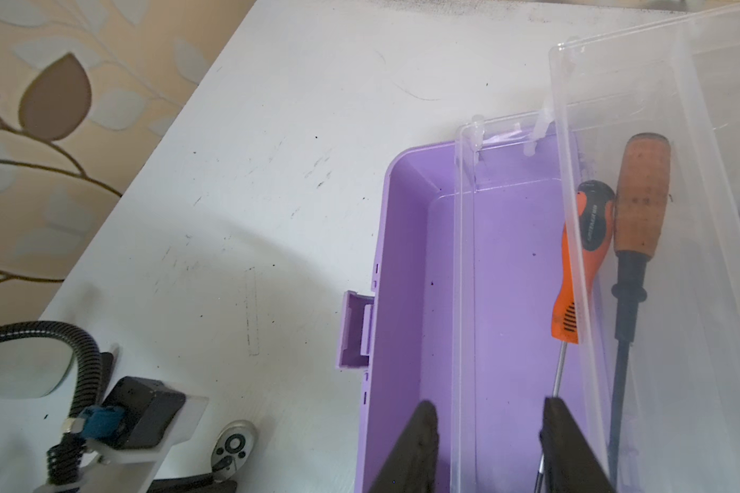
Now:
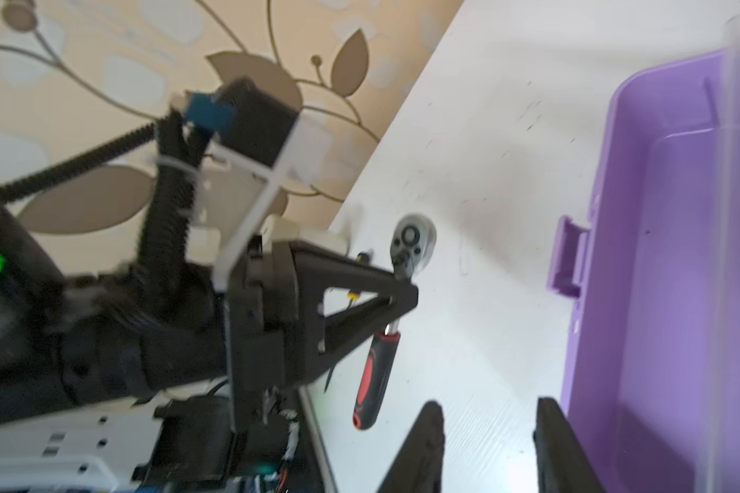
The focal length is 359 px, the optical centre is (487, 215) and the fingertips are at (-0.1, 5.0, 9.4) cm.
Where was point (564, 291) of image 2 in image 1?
[353, 364]
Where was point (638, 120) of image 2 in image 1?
[413, 188]
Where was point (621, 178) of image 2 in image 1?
[402, 243]
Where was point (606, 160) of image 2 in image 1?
[383, 232]
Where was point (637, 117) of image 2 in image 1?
[411, 186]
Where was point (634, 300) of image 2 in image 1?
[424, 348]
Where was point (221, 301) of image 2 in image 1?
out of view
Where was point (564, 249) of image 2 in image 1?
[350, 324]
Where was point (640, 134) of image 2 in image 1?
[417, 199]
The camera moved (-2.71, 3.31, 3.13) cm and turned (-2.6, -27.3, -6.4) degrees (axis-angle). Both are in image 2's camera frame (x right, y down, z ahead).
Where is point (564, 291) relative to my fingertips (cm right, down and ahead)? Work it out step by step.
In image 1: (353, 364)
Lens distortion: small
Without the rotation = (353, 364) rotated by (2.6, 27.3, 6.4) degrees = (517, 331)
Disparity in x = 517 - 564 = -47 px
Pixels from centre = 517 - 487 = 30 px
Depth = (focal length * move right - pixels from centre * move ahead) / disparity = (359 * (-2.71) - 30 * 3.13) / (-47) = (-972.89 - 93.9) / (-47) = -1066.79 / (-47) = 22.7 cm
Right of the camera ≈ 4.9 cm
Down from the camera ≈ 4.5 cm
From the fingertips = (right, down, depth) - fingertips = (4.9, 4.5, 22.7) - (-0.1, 5.0, 9.4) = (5.0, -0.5, 13.3) cm
Between the fingers? no
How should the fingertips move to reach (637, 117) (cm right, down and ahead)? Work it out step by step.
In image 1: (411, 186)
Lens distortion: small, but non-square pixels can throw off triangulation
Depth ≈ 27.7 cm
Right of the camera ≈ 11.5 cm
Down from the camera ≈ -7.1 cm
From the fingertips = (right, down, depth) - fingertips = (11.5, -7.1, 27.7) - (-0.1, 5.0, 9.4) = (11.6, -12.1, 18.3) cm
Between the fingers? no
